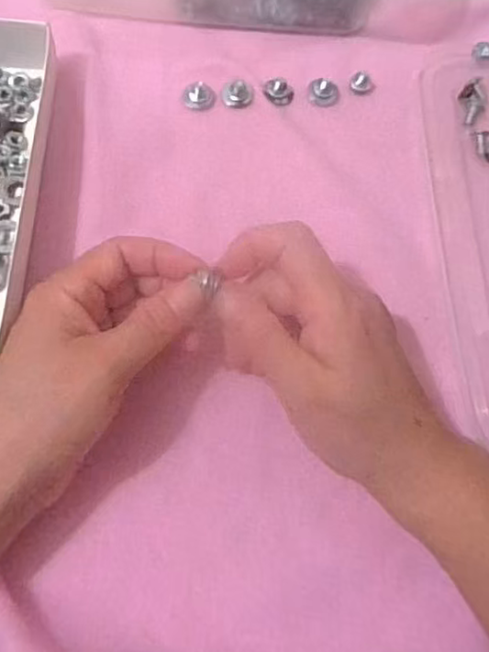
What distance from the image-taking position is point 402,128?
1.159ft

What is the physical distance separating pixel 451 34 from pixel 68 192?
0.253 meters

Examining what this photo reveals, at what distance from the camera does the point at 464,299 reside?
335 mm

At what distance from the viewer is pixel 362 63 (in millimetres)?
363

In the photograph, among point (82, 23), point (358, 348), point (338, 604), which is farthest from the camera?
point (82, 23)

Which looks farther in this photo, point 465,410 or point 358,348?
point 465,410

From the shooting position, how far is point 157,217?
0.327 meters

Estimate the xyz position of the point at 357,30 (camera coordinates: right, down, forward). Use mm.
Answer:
(71, -183, 367)

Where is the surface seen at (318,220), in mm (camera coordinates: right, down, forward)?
(39, -58, 333)

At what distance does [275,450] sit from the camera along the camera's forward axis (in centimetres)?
31.0

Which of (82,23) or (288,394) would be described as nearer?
(288,394)

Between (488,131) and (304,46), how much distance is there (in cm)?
11.7

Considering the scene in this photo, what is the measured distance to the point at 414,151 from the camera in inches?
13.76

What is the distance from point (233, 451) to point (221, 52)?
0.733 feet

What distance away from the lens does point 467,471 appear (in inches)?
10.78

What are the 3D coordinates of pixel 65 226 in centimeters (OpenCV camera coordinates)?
(-9.3, -5.3, 31.6)

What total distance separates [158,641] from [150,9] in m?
0.324

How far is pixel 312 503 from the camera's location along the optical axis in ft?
1.003

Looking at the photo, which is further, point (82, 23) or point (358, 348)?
point (82, 23)

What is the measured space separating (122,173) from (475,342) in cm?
19.7

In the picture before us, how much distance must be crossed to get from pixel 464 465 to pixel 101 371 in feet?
0.481

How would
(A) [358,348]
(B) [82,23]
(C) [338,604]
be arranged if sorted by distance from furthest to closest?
(B) [82,23] → (C) [338,604] → (A) [358,348]

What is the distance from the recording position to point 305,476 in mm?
308
